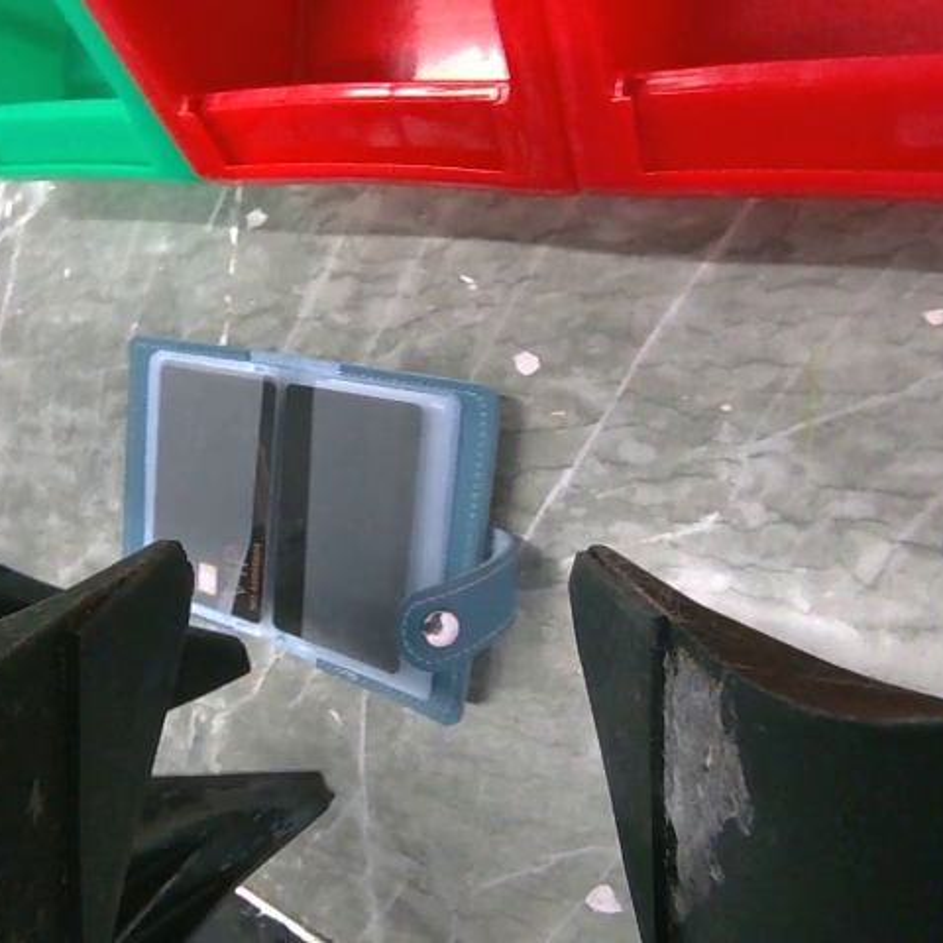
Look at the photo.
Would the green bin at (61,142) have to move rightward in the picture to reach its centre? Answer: yes
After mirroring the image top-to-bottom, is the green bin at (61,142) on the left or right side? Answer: left
